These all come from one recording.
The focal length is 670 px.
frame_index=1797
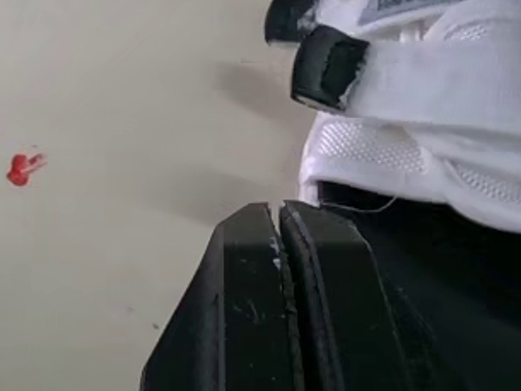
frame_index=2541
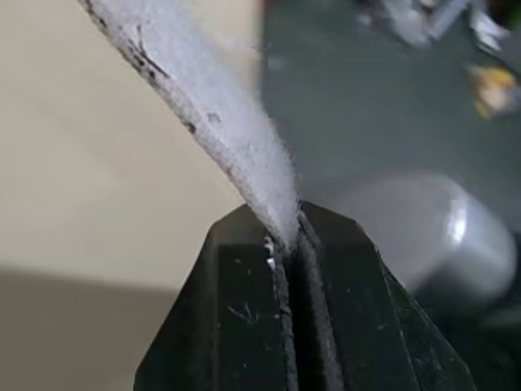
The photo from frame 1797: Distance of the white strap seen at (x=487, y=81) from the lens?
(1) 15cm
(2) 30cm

(1) 15cm

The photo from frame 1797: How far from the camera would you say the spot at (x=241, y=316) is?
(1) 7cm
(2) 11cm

(1) 7cm

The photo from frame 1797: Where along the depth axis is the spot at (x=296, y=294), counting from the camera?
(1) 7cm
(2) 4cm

(1) 7cm

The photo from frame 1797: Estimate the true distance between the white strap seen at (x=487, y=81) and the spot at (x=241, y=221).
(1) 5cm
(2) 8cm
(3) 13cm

(2) 8cm

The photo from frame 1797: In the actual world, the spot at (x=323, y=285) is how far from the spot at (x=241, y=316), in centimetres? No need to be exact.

1cm

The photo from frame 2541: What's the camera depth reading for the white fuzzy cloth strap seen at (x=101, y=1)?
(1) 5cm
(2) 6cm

(2) 6cm

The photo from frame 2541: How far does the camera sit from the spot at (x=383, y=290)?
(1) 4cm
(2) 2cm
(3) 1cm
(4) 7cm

(4) 7cm

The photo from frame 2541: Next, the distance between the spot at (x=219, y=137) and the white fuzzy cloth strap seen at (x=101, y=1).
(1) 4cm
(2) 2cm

(2) 2cm

